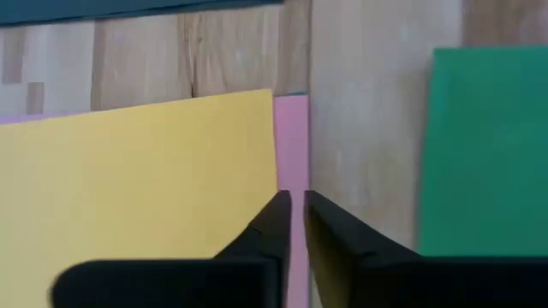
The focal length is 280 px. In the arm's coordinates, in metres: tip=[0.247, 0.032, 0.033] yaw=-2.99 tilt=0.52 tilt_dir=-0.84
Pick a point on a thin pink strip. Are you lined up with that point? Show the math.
Thin pink strip: at (291, 154)
Spot straight below the gripper: (317, 199)
Gap right in the image: about -0.014 m
Gap up in the image: about 0.023 m
Image right, in the arm's axes = (cos(yaw), sin(yaw)) = (cos(-2.99), sin(-2.99)) = (-0.989, -0.151)
Image up, in the arm's axes = (-sin(yaw), cos(yaw)) = (0.151, -0.989)
Move = gap right * image right + gap up * image up = -0.014 * (-0.989, -0.151) + 0.023 * (0.151, -0.989) = (0.017, -0.021) m
Target = tip + move = (0.247, 0.032) + (0.017, -0.021) = (0.264, 0.011) m
Distance to move = sqrt(0.017^2 + (-0.021)^2) = 0.027 m
Lined up (within 0.02 m)? 0.027 >= 0.02, so no
